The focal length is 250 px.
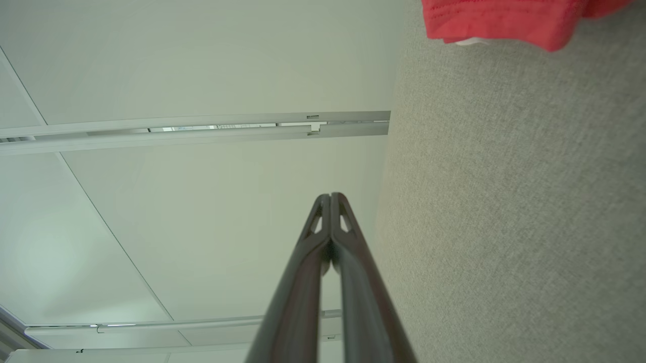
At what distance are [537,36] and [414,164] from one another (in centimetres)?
20.7

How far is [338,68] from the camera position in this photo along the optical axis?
2.011 feet

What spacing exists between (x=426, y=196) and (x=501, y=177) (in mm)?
108

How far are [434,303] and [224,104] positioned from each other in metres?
0.626

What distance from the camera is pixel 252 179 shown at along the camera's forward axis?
0.754 metres

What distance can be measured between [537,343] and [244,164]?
70.2 centimetres

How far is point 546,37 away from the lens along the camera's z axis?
98 millimetres

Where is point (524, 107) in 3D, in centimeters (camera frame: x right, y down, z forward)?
(12.3, -4.4, 14.5)

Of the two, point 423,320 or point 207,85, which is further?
point 207,85

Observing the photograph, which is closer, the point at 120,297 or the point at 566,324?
the point at 566,324

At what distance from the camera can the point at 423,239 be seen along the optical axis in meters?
0.284

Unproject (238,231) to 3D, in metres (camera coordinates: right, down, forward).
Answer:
(-0.283, 0.175, 0.848)

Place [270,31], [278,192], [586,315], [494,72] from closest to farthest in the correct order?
[586,315] < [494,72] < [270,31] < [278,192]

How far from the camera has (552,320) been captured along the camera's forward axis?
130mm

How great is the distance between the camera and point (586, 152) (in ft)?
0.368

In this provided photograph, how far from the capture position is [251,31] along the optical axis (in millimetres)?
557

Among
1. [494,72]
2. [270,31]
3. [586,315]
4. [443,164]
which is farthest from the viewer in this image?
[270,31]

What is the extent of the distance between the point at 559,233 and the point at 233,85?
65.8 cm

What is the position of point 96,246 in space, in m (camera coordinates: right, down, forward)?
(-0.804, 0.237, 0.859)

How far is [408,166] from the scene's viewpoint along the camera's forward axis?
31.9 cm

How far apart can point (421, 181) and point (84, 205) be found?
3.301 ft

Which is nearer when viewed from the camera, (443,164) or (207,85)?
(443,164)

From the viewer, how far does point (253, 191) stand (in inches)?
30.46
